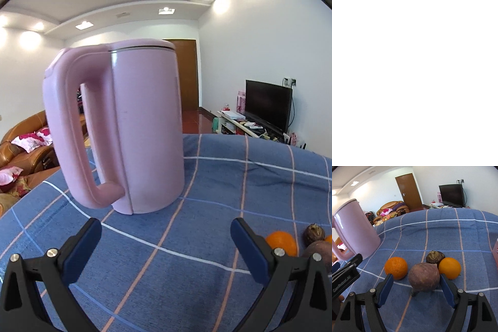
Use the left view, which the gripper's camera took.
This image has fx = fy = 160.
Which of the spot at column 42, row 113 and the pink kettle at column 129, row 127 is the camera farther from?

the spot at column 42, row 113

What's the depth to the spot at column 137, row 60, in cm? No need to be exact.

around 12cm

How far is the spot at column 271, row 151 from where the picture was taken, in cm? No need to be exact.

around 23cm

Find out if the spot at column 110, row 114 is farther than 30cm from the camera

nope

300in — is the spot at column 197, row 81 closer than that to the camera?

yep

